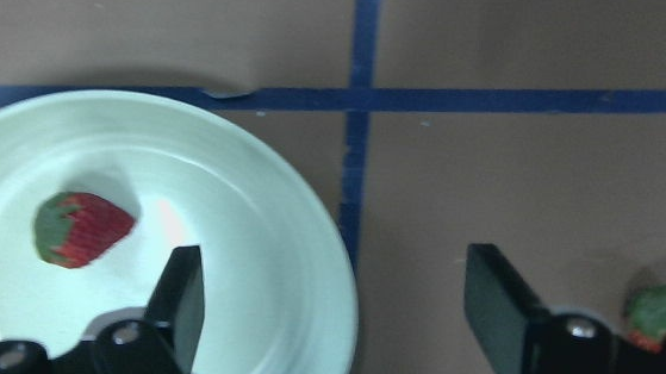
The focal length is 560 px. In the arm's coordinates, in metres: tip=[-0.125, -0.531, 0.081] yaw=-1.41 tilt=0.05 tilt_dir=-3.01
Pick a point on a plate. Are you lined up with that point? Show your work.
Plate: at (204, 184)
Spot straight below the gripper: (325, 178)
Error right in the image ~ -0.051 m
Error up in the image ~ 0.000 m
Image right, in the arm's axes = (cos(yaw), sin(yaw)) = (cos(-1.41), sin(-1.41)) = (0.160, -0.987)
Image up, in the arm's axes = (-sin(yaw), cos(yaw)) = (0.987, 0.160)
Move = error right * image right + error up * image up = -0.051 * (0.160, -0.987) + 0.000 * (0.987, 0.160) = (-0.008, 0.050) m
Target = tip + move = (-0.125, -0.531) + (-0.008, 0.050) = (-0.133, -0.481) m
Length of the move = sqrt((-0.008)**2 + 0.050**2) = 0.051 m
Lined up (within 0.02 m)? 0.051 >= 0.02, so no
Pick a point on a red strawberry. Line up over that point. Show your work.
Red strawberry: at (76, 225)
Spot straight below the gripper: (325, 178)
Error right in the image ~ -0.095 m
Error up in the image ~ -0.008 m
Image right, in the arm's axes = (cos(yaw), sin(yaw)) = (cos(-1.41), sin(-1.41)) = (0.160, -0.987)
Image up, in the arm's axes = (-sin(yaw), cos(yaw)) = (0.987, 0.160)
Move = error right * image right + error up * image up = -0.095 * (0.160, -0.987) + (-0.008) * (0.987, 0.160) = (-0.023, 0.092) m
Target = tip + move = (-0.125, -0.531) + (-0.023, 0.092) = (-0.148, -0.439) m
Length of the move = sqrt((-0.023)**2 + 0.092**2) = 0.095 m
Lined up already (within 0.02 m)? 0.095 >= 0.02, so no
